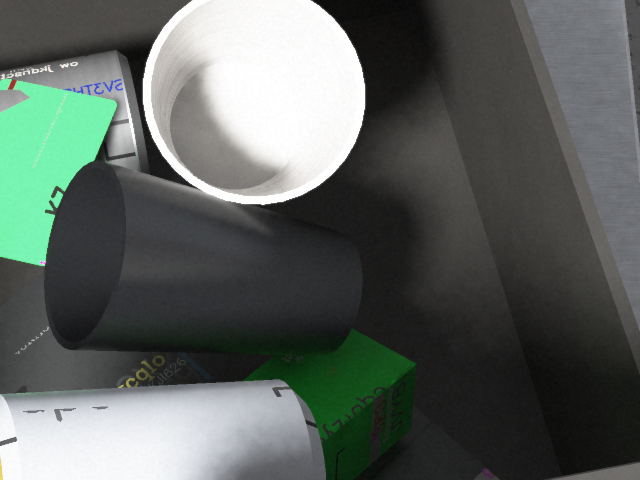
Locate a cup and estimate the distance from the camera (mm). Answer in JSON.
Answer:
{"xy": [192, 272], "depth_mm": 797}

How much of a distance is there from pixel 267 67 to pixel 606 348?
0.21m

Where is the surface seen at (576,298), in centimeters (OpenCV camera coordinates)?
(9.7, 2.2, 81.1)

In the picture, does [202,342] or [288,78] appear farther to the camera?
[288,78]

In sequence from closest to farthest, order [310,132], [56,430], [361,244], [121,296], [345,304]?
[56,430], [121,296], [345,304], [310,132], [361,244]

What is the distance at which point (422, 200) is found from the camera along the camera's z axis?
977mm

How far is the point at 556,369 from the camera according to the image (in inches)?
34.33

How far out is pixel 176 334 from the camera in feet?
2.65

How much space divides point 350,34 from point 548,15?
0.10 meters

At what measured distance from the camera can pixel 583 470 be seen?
2.815 feet

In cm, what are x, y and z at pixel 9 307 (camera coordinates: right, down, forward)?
(-13.5, 2.9, 93.4)

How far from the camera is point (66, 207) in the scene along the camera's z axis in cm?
83.6

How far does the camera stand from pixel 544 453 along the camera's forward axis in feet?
2.98

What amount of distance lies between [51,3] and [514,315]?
0.25 metres

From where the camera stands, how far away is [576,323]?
32.26 inches

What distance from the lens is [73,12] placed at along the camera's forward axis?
982 millimetres

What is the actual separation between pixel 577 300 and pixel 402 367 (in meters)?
0.09

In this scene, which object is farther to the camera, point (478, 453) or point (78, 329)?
point (478, 453)
